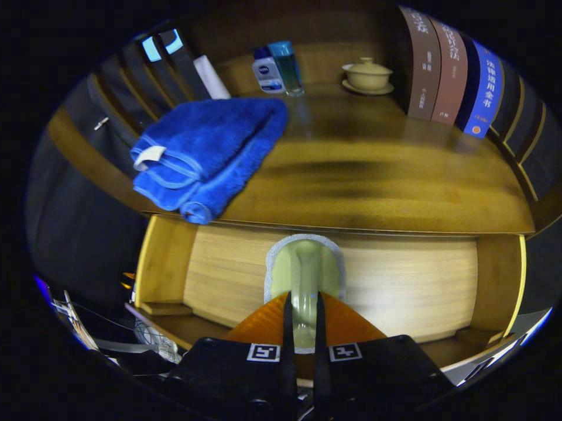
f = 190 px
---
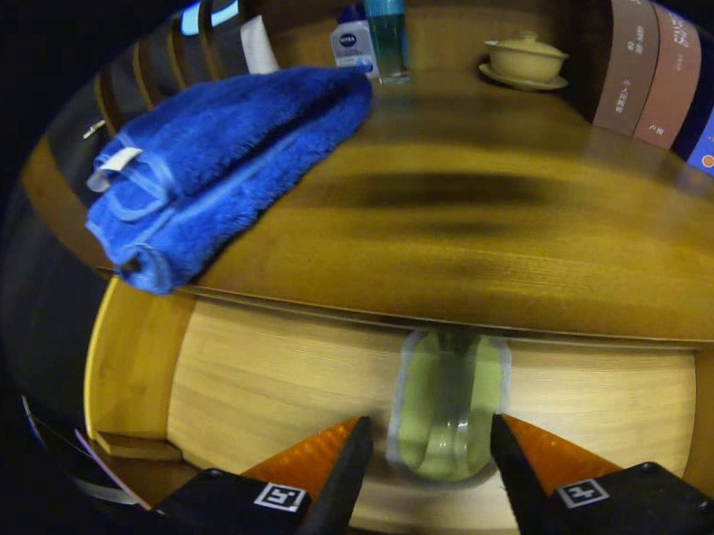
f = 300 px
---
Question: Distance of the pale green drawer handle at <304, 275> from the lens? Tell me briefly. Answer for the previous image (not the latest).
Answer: 133 millimeters.

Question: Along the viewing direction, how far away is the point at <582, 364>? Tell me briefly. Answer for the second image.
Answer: The point at <582, 364> sits about 147 millimeters away.

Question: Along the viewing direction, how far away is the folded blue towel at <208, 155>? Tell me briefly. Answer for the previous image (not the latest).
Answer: Roughly 165 millimeters from the viewpoint.

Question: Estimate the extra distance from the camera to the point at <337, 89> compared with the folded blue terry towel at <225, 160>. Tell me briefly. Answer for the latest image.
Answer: 28 millimeters farther.

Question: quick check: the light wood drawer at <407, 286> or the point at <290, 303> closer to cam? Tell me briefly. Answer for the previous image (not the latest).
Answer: The point at <290, 303> is closest.

